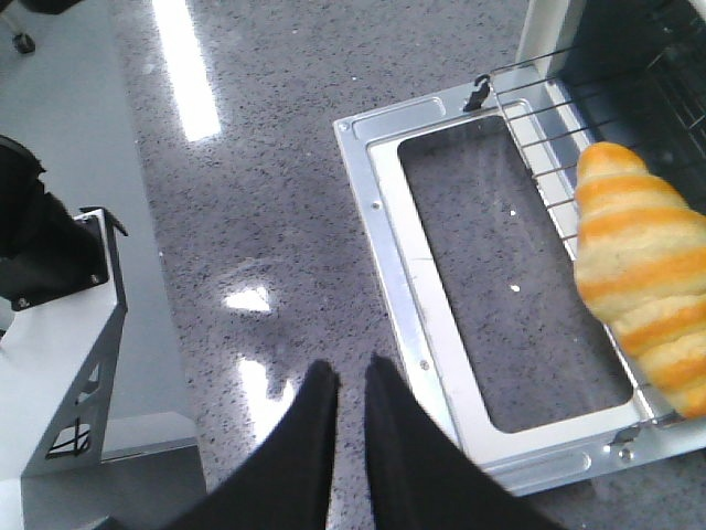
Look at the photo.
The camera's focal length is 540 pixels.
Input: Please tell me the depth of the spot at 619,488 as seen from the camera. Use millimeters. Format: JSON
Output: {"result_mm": 330}
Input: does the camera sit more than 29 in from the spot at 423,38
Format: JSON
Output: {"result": false}
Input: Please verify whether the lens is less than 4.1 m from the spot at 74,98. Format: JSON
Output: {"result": true}
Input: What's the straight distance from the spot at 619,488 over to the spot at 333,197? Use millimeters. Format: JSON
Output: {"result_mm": 277}
